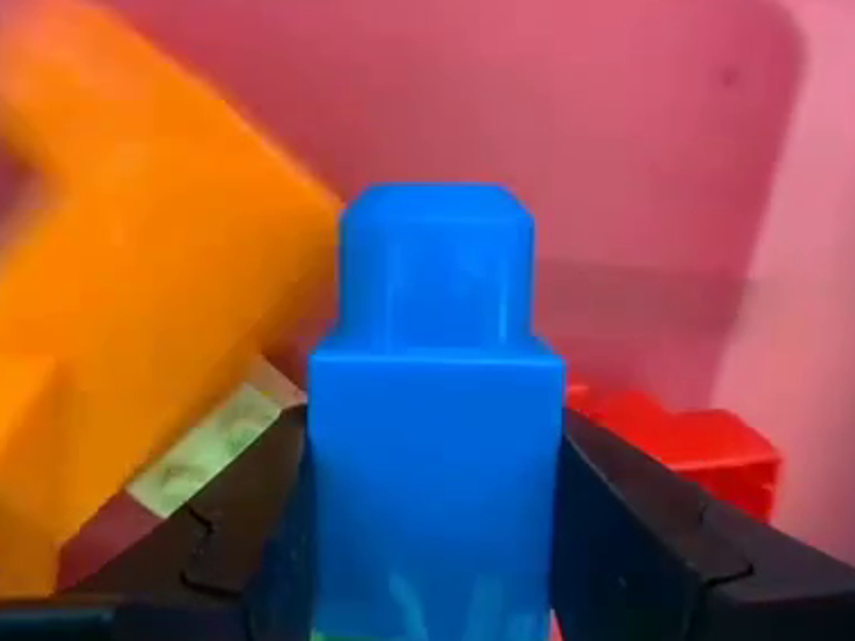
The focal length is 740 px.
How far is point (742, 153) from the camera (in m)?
0.15
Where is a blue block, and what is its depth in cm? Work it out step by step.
Position in the image: (433, 369)
Edges: (310, 417), (560, 417)
Apparent span = 560 − 310 = 250 px
Physical span ≈ 3.0 cm
Depth = focal length × physical span / apparent span = 740 × 3.0 / 250 = 8.9 cm
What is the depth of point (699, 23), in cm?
14.3
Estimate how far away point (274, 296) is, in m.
0.11
